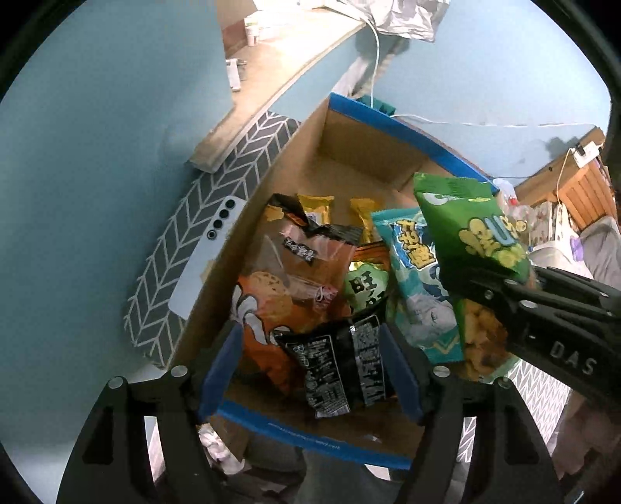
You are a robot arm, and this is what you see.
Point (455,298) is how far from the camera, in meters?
Approx. 0.117 meters.
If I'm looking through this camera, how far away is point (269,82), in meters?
Approx. 0.292 meters.
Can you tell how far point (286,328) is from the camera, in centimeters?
Approx. 16.5 centimeters.
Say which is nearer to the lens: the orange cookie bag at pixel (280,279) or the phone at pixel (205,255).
The orange cookie bag.
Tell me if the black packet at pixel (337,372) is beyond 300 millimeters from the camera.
No.
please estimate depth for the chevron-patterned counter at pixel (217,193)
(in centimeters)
Approx. 27.9 centimeters.
